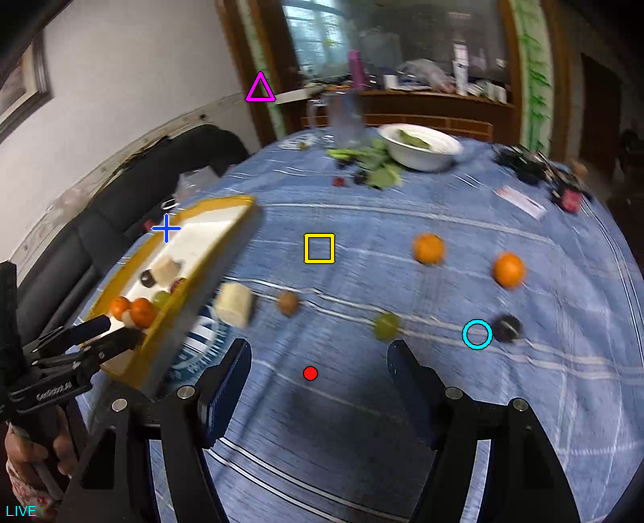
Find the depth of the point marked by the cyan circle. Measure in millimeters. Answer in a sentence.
The depth of the point marked by the cyan circle is 170 mm.
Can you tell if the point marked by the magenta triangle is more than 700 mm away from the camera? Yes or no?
Yes.
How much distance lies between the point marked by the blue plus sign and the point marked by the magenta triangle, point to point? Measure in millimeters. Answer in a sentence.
Taking depth into account, the point marked by the blue plus sign and the point marked by the magenta triangle are 1427 mm apart.
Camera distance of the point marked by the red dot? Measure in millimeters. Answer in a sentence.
In this image, the depth of the point marked by the red dot is roughly 184 mm.
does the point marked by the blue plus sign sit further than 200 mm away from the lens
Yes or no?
Yes.
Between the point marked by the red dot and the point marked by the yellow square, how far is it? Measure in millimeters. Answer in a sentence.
Going straight from the point marked by the yellow square to the point marked by the red dot covers 149 mm.
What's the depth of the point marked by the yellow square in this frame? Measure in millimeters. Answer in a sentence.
The point marked by the yellow square lies at roughly 285 mm from the camera.
